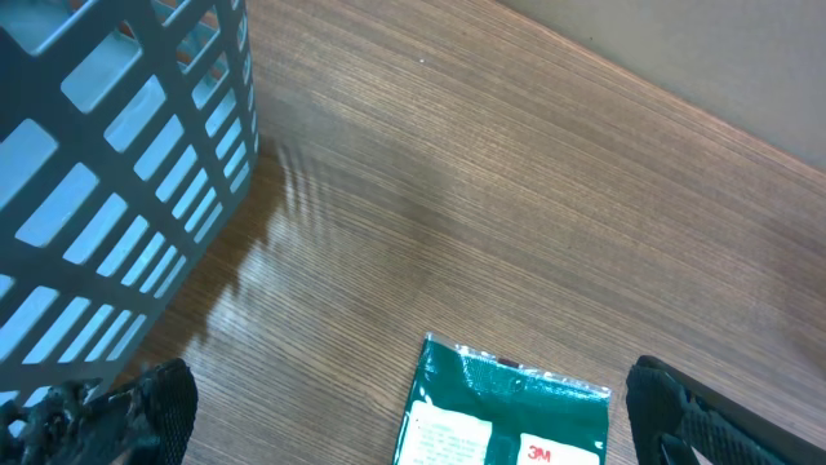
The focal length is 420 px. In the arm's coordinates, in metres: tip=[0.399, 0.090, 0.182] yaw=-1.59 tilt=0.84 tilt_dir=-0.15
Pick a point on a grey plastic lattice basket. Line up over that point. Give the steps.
Grey plastic lattice basket: at (130, 136)
Spot straight below the gripper: (367, 390)
Gap right in the picture ≈ -0.096 m
Gap up in the picture ≈ 0.080 m
Picture right, in the arm's axes = (cos(yaw), sin(yaw)) = (cos(-1.59), sin(-1.59)) = (-0.019, -1.000)
Picture up, in the arm's axes = (-sin(yaw), cos(yaw)) = (1.000, -0.019)
Move = gap right × picture right + gap up × picture up = -0.096 × (-0.019, -1.000) + 0.080 × (1.000, -0.019) = (0.082, 0.094) m
New position = tip + move = (0.399, 0.090) + (0.082, 0.094) = (0.481, 0.184) m
Distance to move = √(0.082² + 0.094²) = 0.125 m
Lined up already (within 0.02 m)? 0.125 ≥ 0.02, so no
